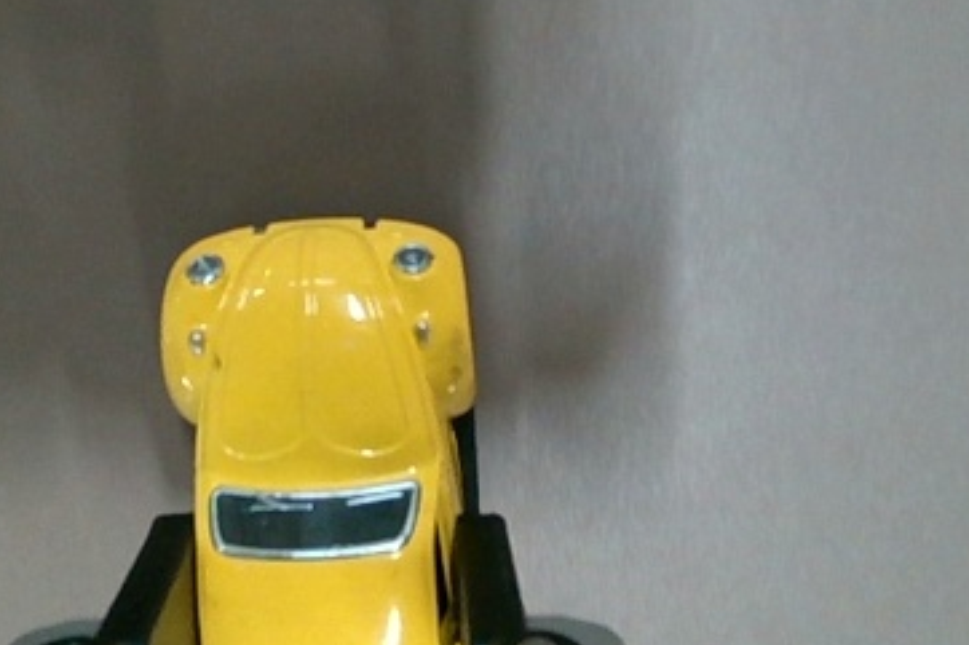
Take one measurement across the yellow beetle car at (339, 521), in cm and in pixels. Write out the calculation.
Actual size ≈ 3.4 cm
Edge pixels: (196, 521), (453, 521)
Size in pixels = 453 - 196 = 257 px
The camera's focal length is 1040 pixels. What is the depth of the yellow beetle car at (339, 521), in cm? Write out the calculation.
Depth = focal length × actual size / size in pixels = 1040 × 3.4 / 257 = 13.8 cm
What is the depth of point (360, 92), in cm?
16.3
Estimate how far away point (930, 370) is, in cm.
16.5
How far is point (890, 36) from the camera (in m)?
0.156
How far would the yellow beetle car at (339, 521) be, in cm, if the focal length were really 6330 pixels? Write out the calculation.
Depth = focal length × actual size / size in pixels = 6330 × 3.4 / 257 = 83.7 cm
